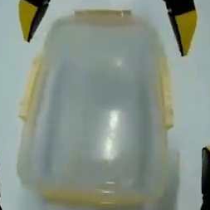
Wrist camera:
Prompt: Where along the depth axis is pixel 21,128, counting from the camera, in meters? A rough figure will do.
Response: 0.20 m

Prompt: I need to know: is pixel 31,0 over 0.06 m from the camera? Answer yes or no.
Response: yes

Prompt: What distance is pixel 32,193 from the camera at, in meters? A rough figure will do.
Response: 0.17 m

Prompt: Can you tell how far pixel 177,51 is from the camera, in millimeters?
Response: 234 mm

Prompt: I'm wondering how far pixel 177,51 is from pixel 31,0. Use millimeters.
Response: 206 mm

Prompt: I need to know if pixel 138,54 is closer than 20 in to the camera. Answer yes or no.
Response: yes

